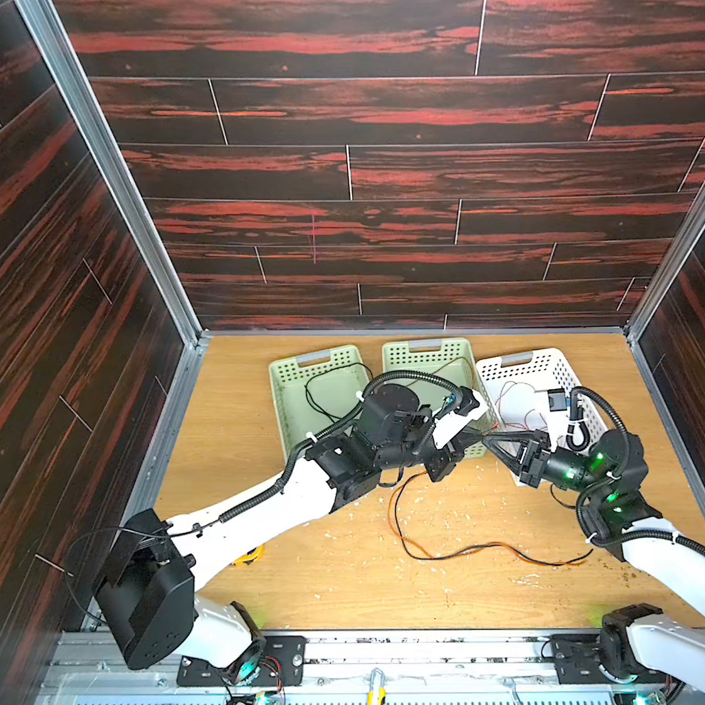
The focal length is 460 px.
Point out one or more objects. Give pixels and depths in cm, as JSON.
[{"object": "orange and black cable", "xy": [582, 558], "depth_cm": 85.7}, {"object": "red and black cable", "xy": [459, 357], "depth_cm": 111.8}, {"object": "yellow tape measure", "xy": [253, 554], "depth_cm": 84.9}]
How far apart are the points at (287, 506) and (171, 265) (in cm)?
82.5
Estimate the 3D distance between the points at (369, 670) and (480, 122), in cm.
95.1
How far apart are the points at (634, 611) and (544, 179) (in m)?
0.777
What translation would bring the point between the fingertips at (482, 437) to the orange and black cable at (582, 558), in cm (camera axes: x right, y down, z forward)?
20.7, 24.0, 11.1
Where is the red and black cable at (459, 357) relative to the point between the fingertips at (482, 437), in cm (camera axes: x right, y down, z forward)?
1.7, -14.5, 37.2
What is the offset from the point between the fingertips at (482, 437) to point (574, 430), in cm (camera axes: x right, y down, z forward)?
13.0, -1.6, -4.6
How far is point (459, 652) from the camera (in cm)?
77.7
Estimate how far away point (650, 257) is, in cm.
107.6
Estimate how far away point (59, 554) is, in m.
0.761
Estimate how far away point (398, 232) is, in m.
1.003
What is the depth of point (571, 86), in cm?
78.4
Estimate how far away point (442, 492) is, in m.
0.947
